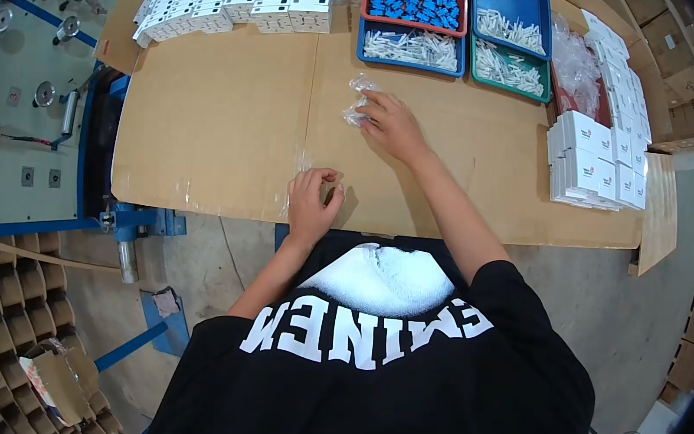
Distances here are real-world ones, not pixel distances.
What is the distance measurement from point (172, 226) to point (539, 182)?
160.2 centimetres

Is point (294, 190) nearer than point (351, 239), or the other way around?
point (294, 190)

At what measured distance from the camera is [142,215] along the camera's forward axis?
1097 mm

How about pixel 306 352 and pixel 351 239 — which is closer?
pixel 306 352

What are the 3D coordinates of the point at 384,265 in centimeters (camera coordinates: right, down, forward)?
(5.7, 7.3, 39.7)

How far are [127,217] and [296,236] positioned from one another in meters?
1.12

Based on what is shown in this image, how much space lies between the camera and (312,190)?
469 mm

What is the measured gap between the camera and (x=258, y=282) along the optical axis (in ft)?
1.49

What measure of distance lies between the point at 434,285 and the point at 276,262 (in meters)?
0.28

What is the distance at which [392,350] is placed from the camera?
297 mm

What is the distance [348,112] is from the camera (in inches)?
20.35

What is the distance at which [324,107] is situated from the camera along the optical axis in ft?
1.72

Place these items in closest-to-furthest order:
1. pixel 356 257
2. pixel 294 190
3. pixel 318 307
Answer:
pixel 318 307
pixel 356 257
pixel 294 190

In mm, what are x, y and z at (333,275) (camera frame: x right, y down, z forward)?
(-18, 81, 362)

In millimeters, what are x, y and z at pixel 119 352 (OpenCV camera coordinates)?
(-1225, 773, 910)

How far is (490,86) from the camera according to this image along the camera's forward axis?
0.50 meters

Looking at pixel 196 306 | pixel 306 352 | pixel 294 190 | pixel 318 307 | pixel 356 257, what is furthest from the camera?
pixel 196 306

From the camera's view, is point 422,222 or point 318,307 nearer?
point 318,307

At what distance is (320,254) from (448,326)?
28.0 centimetres

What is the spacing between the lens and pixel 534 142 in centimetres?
51.0

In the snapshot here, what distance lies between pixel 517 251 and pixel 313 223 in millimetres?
1223

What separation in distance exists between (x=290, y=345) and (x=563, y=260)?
1551 millimetres

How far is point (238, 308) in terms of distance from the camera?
418 mm
